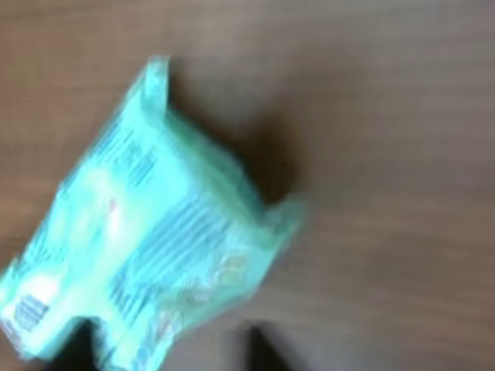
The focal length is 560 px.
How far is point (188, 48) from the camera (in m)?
0.205
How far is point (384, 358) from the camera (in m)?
0.206
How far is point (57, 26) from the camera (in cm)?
21.5
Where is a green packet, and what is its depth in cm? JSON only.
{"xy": [158, 239], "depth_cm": 17.2}
